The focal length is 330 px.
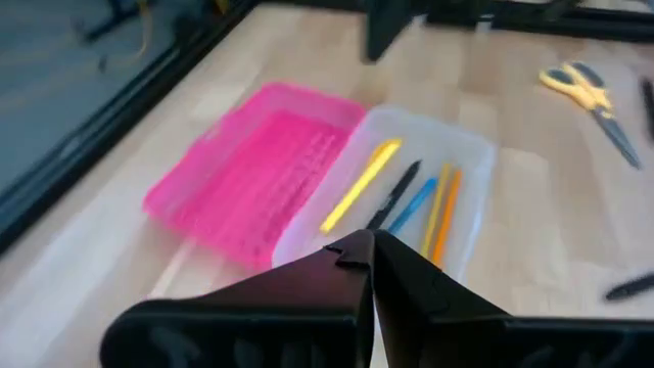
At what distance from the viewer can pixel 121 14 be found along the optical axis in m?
2.632

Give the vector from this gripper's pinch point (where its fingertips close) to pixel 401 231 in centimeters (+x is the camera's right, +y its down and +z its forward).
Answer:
(5.5, 2.1, 19.2)

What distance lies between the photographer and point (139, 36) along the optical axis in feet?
7.907

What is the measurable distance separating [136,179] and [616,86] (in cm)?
61.6

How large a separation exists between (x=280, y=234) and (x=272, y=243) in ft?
0.038

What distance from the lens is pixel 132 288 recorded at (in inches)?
10.61

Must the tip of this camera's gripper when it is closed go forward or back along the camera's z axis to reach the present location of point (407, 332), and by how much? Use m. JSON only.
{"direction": "back", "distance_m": 0.043}

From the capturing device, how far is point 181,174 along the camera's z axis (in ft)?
1.037

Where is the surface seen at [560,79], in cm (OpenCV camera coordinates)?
(31.3, -14.6, 44.4)

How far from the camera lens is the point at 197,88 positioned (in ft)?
1.484

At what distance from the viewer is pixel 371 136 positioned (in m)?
0.367

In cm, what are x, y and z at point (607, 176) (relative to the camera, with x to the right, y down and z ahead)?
(29.1, -1.1, 34.3)

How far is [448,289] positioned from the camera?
0.067 metres

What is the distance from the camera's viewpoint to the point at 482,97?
0.432 metres

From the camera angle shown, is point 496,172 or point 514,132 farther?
point 514,132

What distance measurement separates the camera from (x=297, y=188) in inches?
13.17

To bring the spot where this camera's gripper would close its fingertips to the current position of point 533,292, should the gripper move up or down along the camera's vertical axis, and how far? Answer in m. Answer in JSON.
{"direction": "down", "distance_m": 0.066}

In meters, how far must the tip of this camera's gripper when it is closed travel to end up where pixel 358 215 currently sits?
0.204

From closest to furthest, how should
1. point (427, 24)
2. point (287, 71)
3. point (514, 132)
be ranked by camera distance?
point (514, 132), point (287, 71), point (427, 24)

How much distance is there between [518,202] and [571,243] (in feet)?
0.182

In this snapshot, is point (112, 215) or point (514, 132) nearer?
point (112, 215)

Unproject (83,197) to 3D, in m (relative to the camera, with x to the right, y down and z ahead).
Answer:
(-0.250, 0.011, 0.332)

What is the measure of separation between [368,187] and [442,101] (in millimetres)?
182

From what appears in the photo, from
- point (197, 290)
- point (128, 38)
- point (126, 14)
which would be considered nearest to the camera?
point (197, 290)

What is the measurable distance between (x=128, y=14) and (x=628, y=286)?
11.079 ft

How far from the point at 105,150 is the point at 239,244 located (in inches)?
8.28

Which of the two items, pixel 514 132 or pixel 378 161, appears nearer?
pixel 378 161
